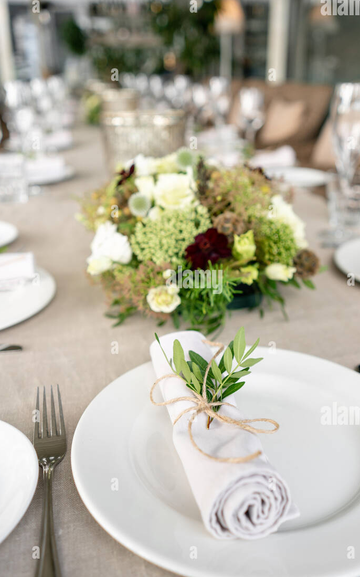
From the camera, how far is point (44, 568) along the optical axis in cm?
35

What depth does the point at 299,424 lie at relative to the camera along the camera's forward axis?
0.49 m

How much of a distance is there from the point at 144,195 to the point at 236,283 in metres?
0.19

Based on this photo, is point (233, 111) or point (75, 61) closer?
point (233, 111)

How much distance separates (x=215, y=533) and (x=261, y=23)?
730 cm

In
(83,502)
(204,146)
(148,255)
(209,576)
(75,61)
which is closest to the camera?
(209,576)

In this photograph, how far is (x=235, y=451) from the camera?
378mm

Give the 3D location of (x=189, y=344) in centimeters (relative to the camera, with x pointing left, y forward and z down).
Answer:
(-1, 53, 6)

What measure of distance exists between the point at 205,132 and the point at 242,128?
434 mm

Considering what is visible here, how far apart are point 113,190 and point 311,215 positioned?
66 centimetres

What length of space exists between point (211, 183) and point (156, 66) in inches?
315

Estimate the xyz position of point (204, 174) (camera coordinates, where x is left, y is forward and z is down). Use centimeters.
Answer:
(-4, 78, -18)

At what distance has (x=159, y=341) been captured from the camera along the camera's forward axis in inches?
20.8

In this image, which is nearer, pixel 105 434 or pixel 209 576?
pixel 209 576

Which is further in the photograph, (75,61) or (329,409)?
(75,61)

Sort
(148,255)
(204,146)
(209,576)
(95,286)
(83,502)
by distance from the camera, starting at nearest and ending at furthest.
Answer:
(209,576), (83,502), (148,255), (95,286), (204,146)

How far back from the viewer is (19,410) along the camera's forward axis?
0.55 m

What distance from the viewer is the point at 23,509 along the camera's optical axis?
0.38 metres

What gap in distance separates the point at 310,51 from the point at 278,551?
605 cm

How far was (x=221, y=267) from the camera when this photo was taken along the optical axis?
70 cm

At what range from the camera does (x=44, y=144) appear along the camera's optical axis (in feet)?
7.74

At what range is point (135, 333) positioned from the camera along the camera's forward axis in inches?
28.3

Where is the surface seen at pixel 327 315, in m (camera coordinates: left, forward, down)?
(-0.23, 0.76, 0.04)
